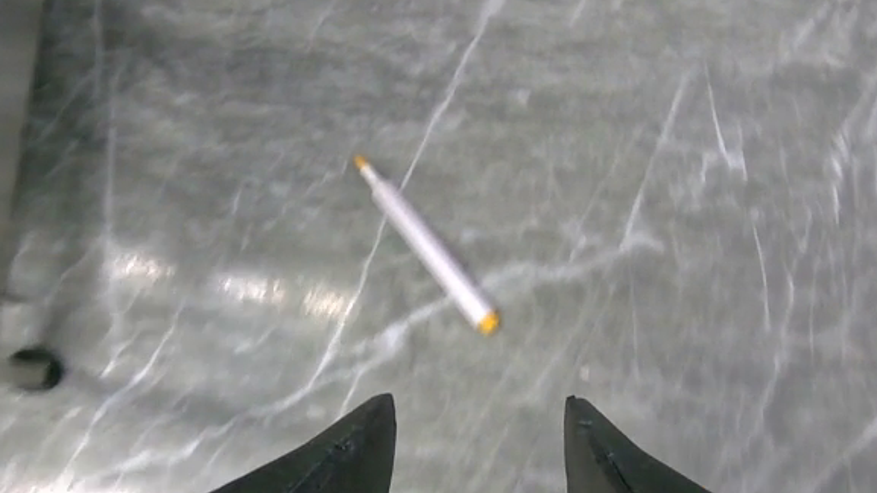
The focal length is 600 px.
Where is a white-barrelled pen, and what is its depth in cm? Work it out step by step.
Pixel: (484, 317)
Endpoints: (355, 157), (494, 331)
Apparent size = sqrt((494 - 355)^2 + (331 - 157)^2) = 223 px
Physical size: about 11.5 cm
Distance = focal length * physical size / apparent size = 600 * 11.5 / 223 = 30.9 cm
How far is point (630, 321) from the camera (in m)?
0.318
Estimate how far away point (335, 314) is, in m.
0.309
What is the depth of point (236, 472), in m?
0.305
